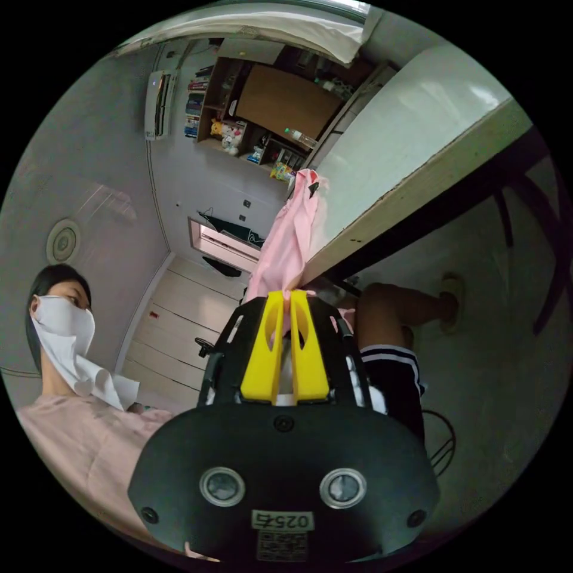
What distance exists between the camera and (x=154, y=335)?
119.85 inches

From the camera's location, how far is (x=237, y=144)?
46.63 inches

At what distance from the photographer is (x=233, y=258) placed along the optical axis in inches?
137.65

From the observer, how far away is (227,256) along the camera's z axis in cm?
347.0

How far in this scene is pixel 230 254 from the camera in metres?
3.484

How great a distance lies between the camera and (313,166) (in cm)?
103.9

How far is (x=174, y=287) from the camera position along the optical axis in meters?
3.523

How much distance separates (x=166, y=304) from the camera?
334.3 cm
